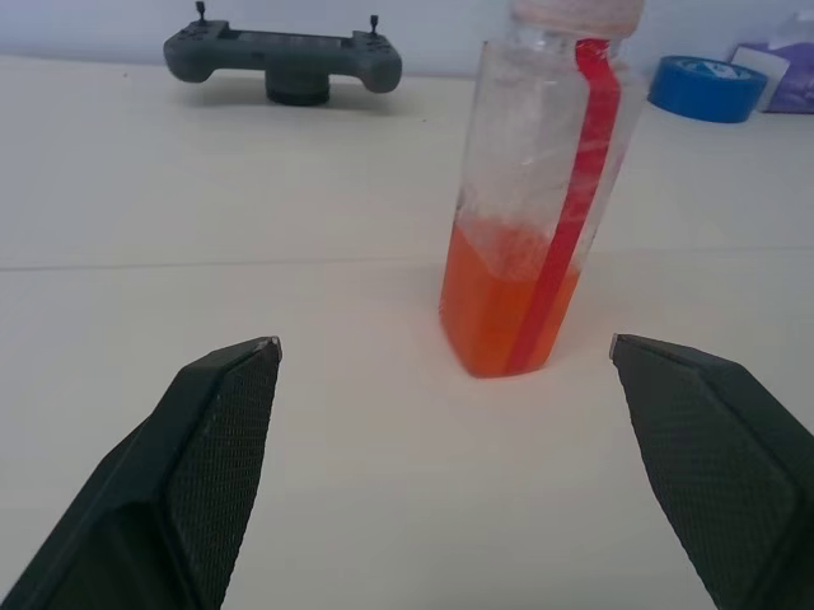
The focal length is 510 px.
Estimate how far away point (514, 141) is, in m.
0.175
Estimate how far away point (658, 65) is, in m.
0.631
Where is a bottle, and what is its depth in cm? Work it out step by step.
Pixel: (542, 216)
Edges: (462, 171), (608, 197)
Size in the image = √((608 - 462)² + (197 - 171)²) = 148 px
Actual size ≈ 5.7 cm
Distance from the camera = focal length × actual size / size in the image = 510 × 5.7 / 148 = 19.6 cm
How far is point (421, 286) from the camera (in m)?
0.287
